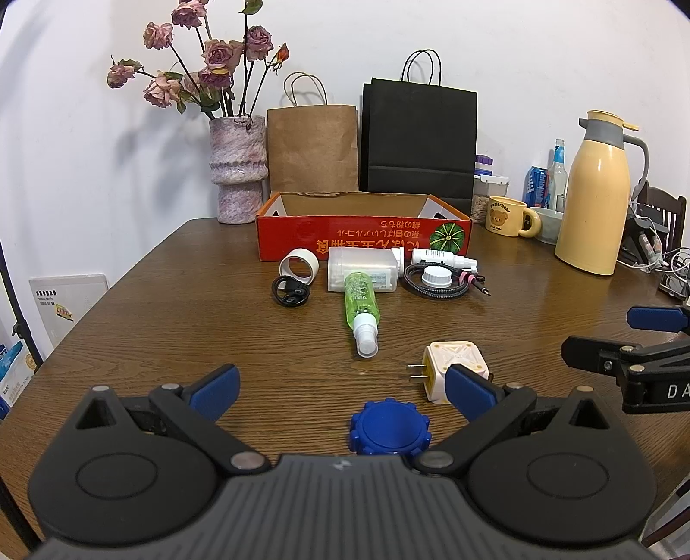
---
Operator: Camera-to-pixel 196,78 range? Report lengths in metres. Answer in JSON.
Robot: {"value_m": 0.551}
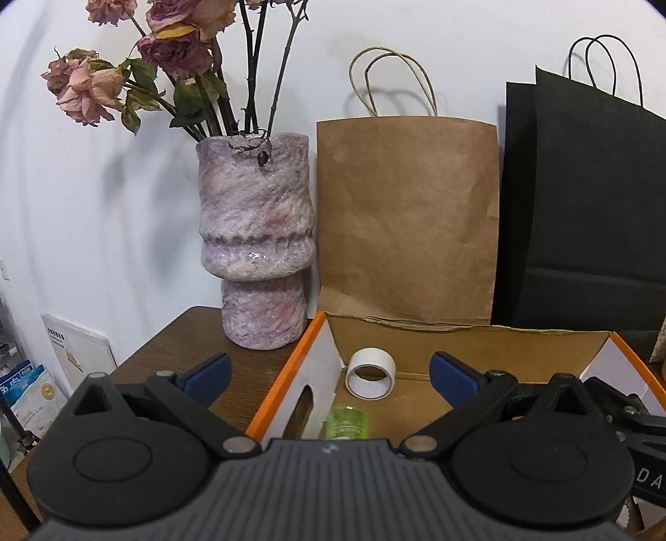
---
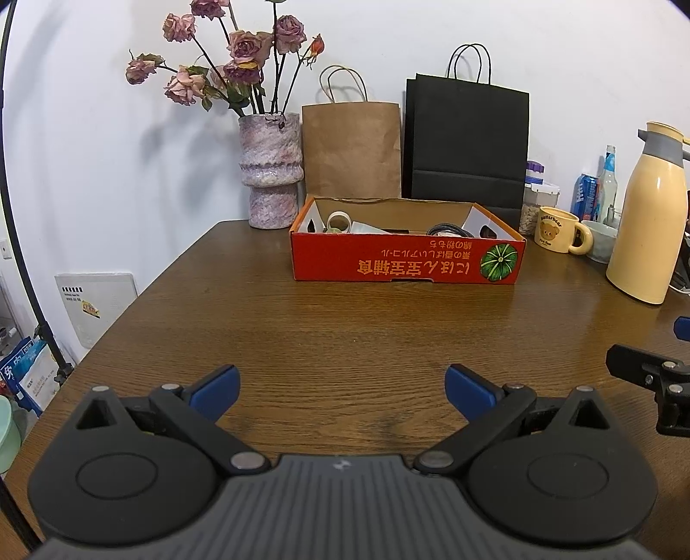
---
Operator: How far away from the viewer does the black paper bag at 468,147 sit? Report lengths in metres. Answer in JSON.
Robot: {"value_m": 0.569}
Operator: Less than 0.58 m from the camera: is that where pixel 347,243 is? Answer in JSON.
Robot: {"value": true}
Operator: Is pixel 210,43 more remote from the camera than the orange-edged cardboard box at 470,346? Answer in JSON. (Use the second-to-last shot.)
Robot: {"value": false}
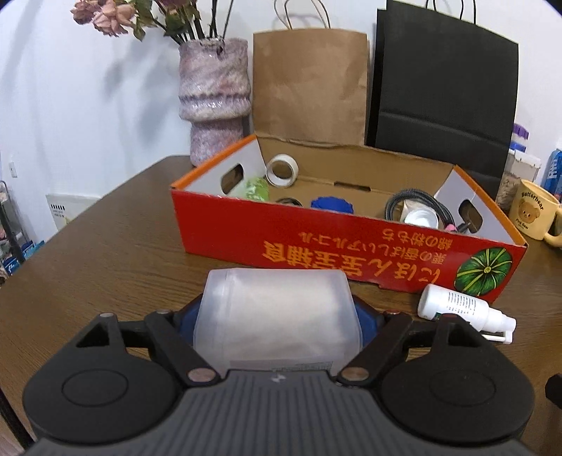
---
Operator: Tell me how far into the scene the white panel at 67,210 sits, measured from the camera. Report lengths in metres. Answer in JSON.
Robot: {"value_m": 0.791}
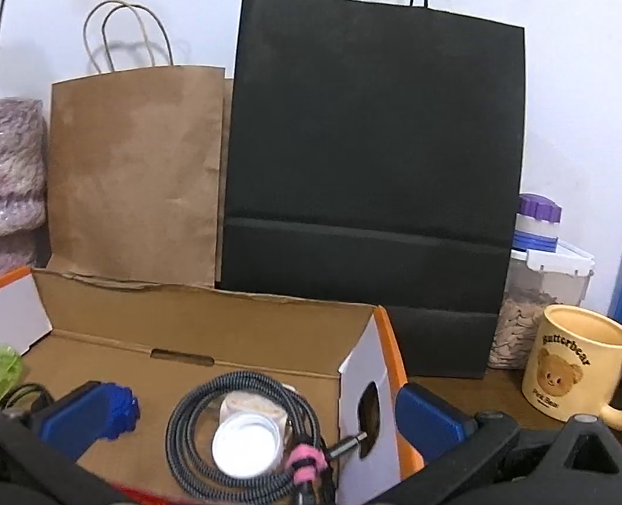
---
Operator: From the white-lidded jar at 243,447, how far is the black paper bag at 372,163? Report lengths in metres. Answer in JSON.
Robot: {"value_m": 0.239}
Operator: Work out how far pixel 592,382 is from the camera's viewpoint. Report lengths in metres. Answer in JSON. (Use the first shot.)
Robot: {"value_m": 0.232}
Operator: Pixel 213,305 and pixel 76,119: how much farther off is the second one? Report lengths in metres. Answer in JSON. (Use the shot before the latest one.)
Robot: {"value_m": 0.472}
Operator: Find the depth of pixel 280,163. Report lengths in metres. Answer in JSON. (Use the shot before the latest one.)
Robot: {"value_m": 0.399}
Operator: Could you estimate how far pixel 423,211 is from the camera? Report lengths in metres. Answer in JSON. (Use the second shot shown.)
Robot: {"value_m": 0.308}
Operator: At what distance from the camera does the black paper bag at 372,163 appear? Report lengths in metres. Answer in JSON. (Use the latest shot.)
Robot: {"value_m": 0.356}
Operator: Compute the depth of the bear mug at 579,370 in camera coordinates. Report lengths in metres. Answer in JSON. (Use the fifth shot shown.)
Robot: {"value_m": 0.308}
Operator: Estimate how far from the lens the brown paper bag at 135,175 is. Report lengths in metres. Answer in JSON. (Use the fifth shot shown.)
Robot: {"value_m": 0.400}
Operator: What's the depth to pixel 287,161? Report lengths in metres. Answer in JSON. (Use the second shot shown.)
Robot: {"value_m": 0.289}
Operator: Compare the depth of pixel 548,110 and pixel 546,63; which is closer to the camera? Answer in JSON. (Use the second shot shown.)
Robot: {"value": "pixel 548,110"}
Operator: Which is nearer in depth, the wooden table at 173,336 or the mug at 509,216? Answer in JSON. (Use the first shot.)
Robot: {"value": "wooden table"}
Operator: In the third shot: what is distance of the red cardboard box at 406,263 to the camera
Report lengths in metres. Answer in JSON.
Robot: {"value_m": 0.421}
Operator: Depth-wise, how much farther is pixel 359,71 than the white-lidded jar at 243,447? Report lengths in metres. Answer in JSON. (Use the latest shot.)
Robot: {"value_m": 0.109}
